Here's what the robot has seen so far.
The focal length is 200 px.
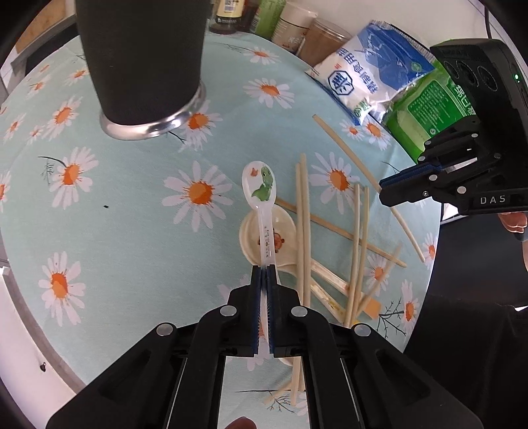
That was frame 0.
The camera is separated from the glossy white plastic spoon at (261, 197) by 4.7 in.
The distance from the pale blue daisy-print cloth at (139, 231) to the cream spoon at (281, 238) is 4.1 in.
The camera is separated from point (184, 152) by 6.2 in.
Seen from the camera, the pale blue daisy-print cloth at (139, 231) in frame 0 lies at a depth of 5.1 in.
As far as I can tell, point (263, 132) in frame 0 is 7.3 in from the camera.
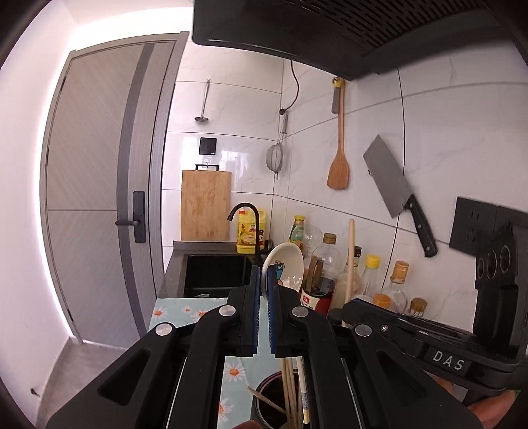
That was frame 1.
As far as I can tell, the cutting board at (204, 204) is 39.6 in from the camera.
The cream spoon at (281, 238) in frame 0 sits 5.1 in from the camera.
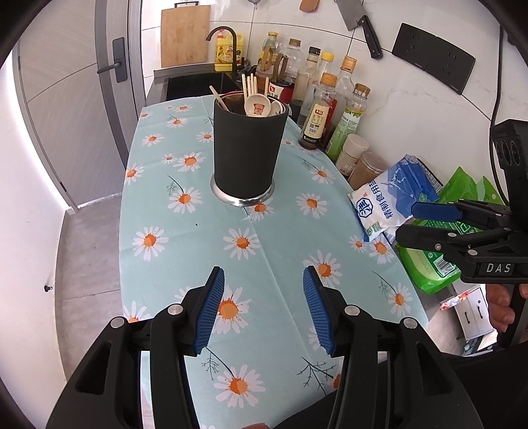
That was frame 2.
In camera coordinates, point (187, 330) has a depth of 2.7 in.
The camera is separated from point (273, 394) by 7.3 in.
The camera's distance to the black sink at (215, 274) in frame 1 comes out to 39.6 in.
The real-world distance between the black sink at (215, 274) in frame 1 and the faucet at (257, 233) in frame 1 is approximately 12.1 in.
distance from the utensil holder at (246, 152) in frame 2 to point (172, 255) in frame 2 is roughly 7.3 in
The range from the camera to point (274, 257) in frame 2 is 11.9 in.
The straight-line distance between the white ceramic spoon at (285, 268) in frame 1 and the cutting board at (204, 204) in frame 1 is 36.6 in.
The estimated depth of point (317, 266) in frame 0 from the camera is 6.0 in.
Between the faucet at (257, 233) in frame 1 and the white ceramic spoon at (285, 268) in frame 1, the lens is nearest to the white ceramic spoon.
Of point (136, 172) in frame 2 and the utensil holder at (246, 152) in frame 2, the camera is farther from point (136, 172) in frame 2.
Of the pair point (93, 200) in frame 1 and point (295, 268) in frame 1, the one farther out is point (93, 200) in frame 1.
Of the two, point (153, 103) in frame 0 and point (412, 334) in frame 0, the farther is point (412, 334) in frame 0.
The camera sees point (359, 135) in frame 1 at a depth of 18.9 in.
